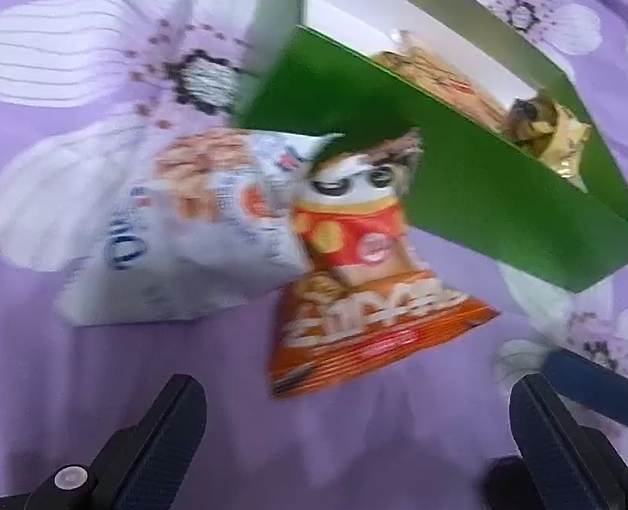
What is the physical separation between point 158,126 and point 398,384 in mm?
144

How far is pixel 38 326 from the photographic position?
122 mm

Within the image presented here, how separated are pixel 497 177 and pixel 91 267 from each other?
0.573 ft

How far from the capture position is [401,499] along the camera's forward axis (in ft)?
0.50

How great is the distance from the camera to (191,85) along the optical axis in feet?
0.69

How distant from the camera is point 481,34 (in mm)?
344

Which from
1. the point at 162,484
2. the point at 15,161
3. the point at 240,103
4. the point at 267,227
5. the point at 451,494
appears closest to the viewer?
the point at 162,484

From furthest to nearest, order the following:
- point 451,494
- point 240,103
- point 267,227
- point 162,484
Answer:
point 240,103, point 451,494, point 267,227, point 162,484

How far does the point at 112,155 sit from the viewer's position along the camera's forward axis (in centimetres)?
16.6

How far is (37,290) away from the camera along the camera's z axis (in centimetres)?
12.7

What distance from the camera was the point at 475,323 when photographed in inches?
6.09

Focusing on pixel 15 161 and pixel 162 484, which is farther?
pixel 15 161

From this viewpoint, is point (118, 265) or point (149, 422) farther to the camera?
point (118, 265)

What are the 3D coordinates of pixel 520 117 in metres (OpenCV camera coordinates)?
(0.123, -0.084, 0.261)

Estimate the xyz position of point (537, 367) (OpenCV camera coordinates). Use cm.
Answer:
(12.2, 6.2, 23.8)

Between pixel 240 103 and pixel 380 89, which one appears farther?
pixel 240 103

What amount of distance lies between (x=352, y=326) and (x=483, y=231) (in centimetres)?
12.8

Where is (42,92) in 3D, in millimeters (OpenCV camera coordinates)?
(-110, -64, 162)

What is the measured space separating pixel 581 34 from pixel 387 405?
0.62 metres

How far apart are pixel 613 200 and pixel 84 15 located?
352 millimetres

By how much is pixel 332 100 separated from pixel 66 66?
4.52 inches

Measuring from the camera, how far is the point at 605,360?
0.921 feet

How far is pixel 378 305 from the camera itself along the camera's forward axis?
14.8cm
